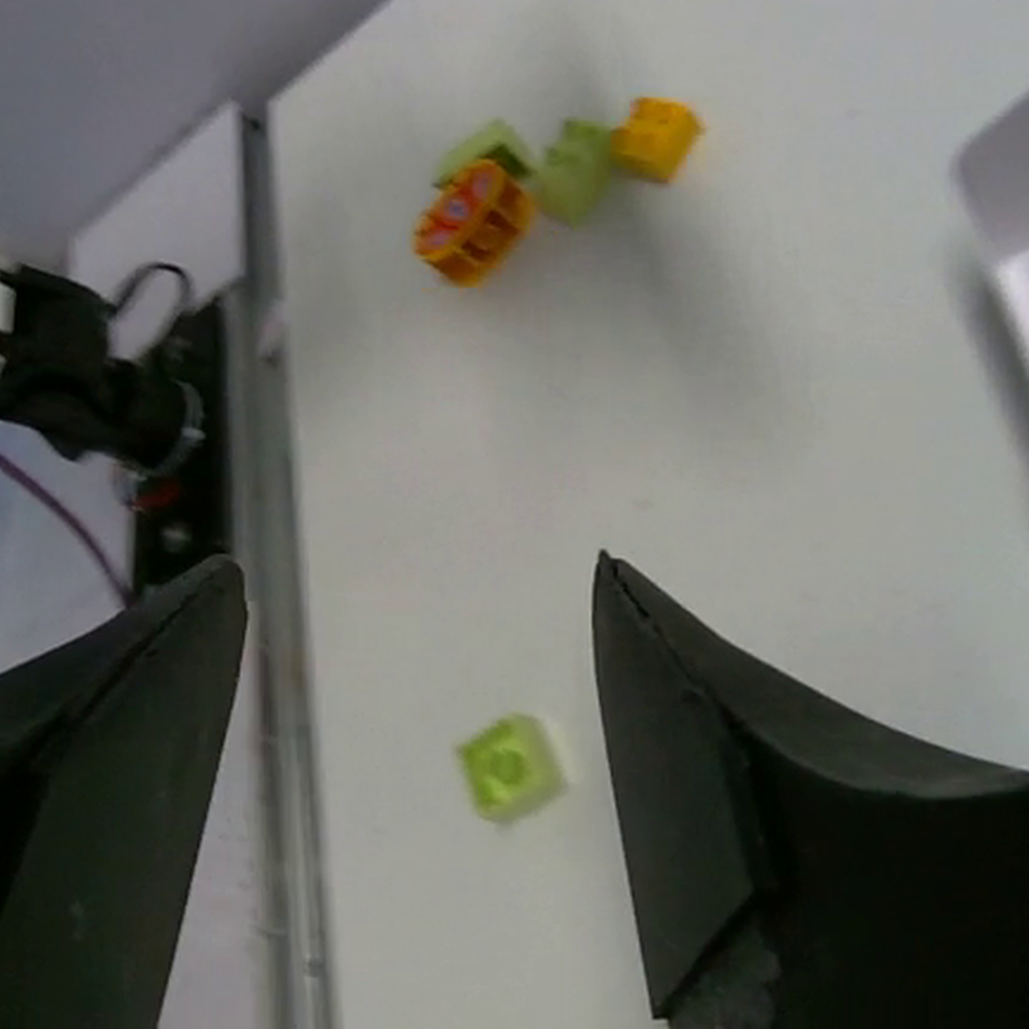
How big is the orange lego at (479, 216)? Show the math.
Physical size ~ 6.2 cm
Endpoints: (437, 268), (513, 176)
Size in the image = sqrt((513 - 437)**2 + (268 - 176)**2) = 119 px
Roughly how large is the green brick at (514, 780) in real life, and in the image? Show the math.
Physical size ~ 3.6 cm
Endpoints: (492, 726), (527, 812)
Size in the image = sqrt((527 - 492)**2 + (812 - 726)**2) = 93 px
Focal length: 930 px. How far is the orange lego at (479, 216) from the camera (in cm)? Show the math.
Depth = focal length * physical size / size in the image = 930 * 6.2 / 119 = 48.5 cm
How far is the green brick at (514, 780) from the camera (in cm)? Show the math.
Depth = focal length * physical size / size in the image = 930 * 3.6 / 93 = 36.0 cm
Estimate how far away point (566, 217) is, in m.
0.477
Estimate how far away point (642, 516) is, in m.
0.399
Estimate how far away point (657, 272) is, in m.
0.438
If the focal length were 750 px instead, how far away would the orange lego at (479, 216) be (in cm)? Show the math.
Depth = focal length * physical size / size in the image = 750 * 6.2 / 119 = 39.1 cm
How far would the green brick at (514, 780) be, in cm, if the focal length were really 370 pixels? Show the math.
Depth = focal length * physical size / size in the image = 370 * 3.6 / 93 = 14.3 cm
